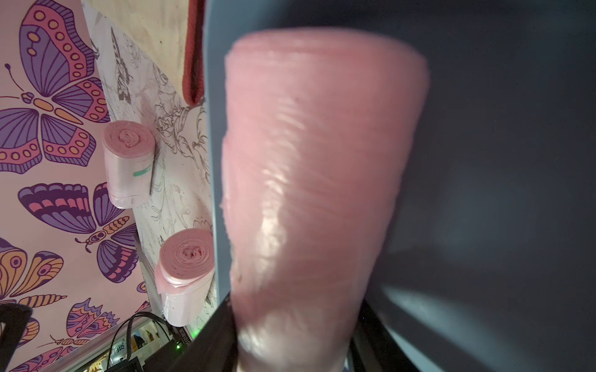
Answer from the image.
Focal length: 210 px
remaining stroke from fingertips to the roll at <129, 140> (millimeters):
155
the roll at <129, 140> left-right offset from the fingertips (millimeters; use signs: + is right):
-177
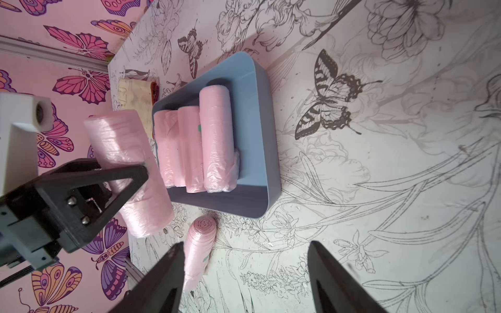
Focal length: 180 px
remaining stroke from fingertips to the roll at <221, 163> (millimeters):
148
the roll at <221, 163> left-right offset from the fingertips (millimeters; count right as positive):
-36
